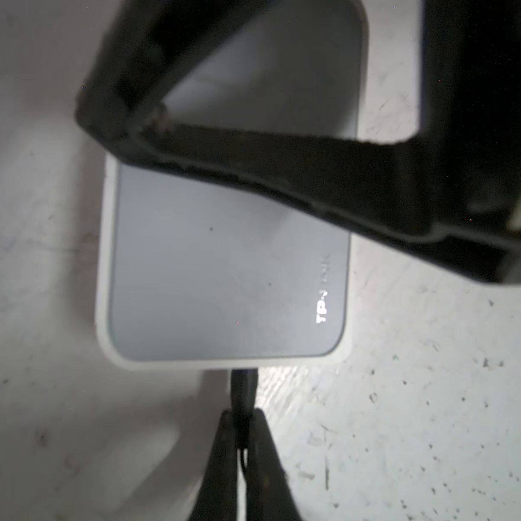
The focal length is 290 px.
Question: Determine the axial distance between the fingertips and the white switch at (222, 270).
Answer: 0.3in.

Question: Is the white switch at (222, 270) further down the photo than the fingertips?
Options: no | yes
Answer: no

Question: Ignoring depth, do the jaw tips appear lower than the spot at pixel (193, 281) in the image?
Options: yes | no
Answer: yes

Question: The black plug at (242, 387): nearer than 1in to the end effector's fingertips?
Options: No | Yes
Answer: Yes

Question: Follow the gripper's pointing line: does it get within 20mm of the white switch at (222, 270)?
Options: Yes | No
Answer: No

